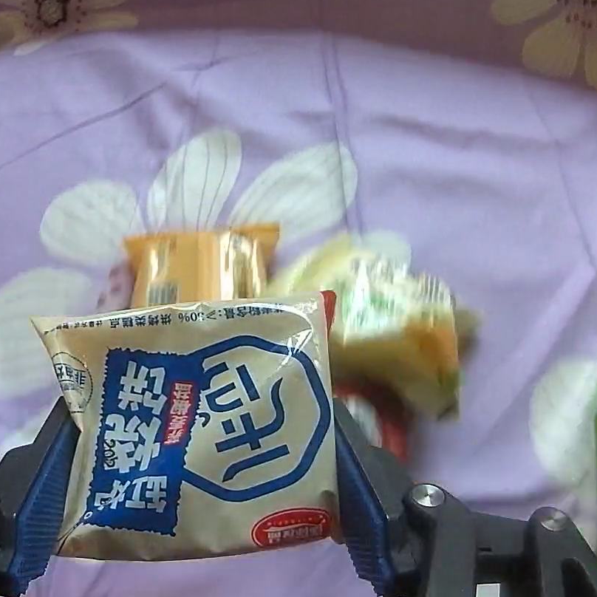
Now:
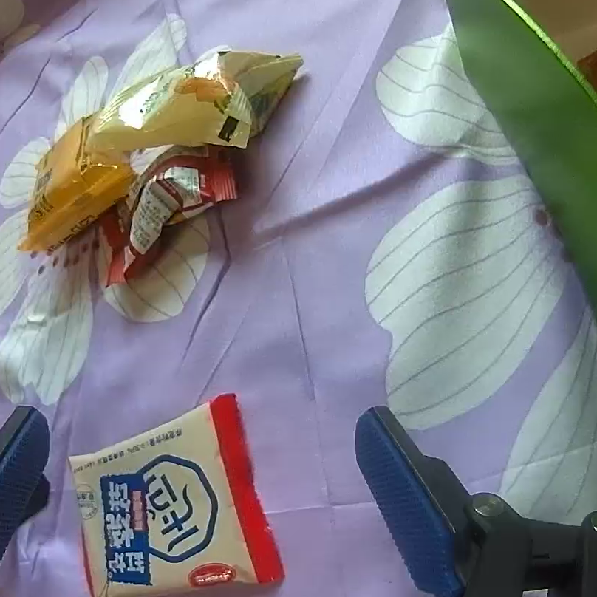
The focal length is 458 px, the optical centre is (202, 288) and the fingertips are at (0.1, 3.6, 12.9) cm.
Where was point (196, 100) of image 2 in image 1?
[416, 351]
